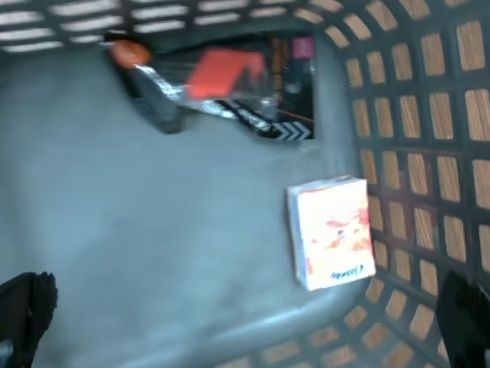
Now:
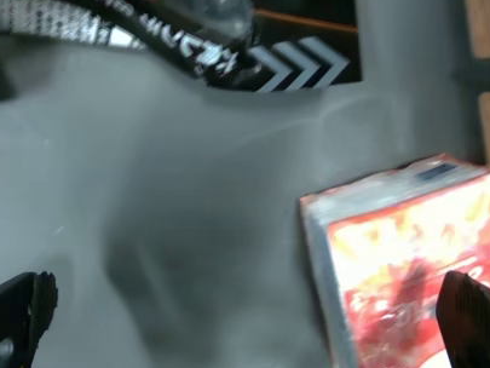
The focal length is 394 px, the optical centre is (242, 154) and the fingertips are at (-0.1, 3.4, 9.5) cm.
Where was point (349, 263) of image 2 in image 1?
[306, 209]
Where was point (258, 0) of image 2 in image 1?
[278, 106]
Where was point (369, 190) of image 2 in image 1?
[316, 184]
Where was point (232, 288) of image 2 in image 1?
[254, 227]
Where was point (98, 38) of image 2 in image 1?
[219, 114]
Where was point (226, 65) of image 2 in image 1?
[266, 128]
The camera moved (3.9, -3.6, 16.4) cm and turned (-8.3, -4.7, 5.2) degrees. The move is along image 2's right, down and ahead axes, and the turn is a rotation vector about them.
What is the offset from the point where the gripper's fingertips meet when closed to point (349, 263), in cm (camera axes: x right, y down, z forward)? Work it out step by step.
Same point in image 1: (306, 209)
Lens distortion: small
Corrected for the turn = (306, 209) rotated by (8.3, 4.7, -5.2) degrees = (341, 145)
Parallax in y = 145 - 263 = -118 px
Pixels from centre = 145 - 154 = -9 px
Depth = (focal length * move down - pixels from centre * move ahead) / parallax = (394 * (-3.6) - (-9) * 16.4) / (-118) = (-1418.4 - (-147.6)) / (-118) = -1270.8 / (-118) = 10.8 cm
Right of the camera = (x - centre x) * depth / focal length = (349 - 242) * 10.8 / 394 = 2.9 cm
Down from the camera = (y - centre y) * depth / focal length = (263 - 154) * 10.8 / 394 = 3.0 cm
Offset = (right, down, depth) - fingertips = (2.9, 3.0, 10.8) - (-0.1, 3.4, 9.5) = (3.0, -0.4, 1.3) cm
Between the fingers? maybe
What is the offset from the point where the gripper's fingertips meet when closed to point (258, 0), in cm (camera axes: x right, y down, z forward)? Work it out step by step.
Same point in image 1: (278, 106)
Lens distortion: small
Corrected for the turn = (278, 106) rotated by (8.3, 4.7, -5.2) degrees = (305, 41)
Parallax in x = 305 - 258 = 47 px
Pixels from centre = 305 - 242 = 63 px
Depth = (focal length * move right - pixels from centre * move ahead) / parallax = (394 * 3.9 - 63 * 16.4) / 47 = (1536.6 - 1033.2) / 47 = 503.4 / 47 = 10.7 cm
Right of the camera = (x - centre x) * depth / focal length = (258 - 242) * 10.7 / 394 = 0.4 cm
Down from the camera = (y - centre y) * depth / focal length = (0 - 154) * 10.7 / 394 = -4.2 cm
Offset = (right, down, depth) - fingertips = (0.4, -4.2, 10.7) - (-0.1, 3.4, 9.5) = (0.5, -7.6, 1.2) cm
Between the fingers? no
